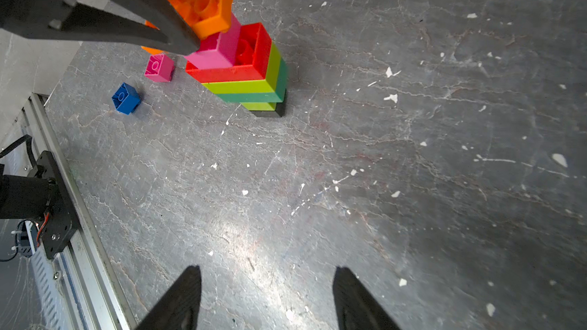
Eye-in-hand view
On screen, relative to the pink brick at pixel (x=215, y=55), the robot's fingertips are lower.
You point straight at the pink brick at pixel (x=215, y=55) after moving 1.5 inches to the left and 2.7 inches up.
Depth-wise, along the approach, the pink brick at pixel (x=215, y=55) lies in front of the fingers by 3.9 inches.
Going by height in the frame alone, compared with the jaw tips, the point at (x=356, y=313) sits lower.
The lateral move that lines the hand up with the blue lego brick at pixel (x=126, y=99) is 8.7 inches to the left.
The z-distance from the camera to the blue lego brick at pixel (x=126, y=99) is 13.7 inches.
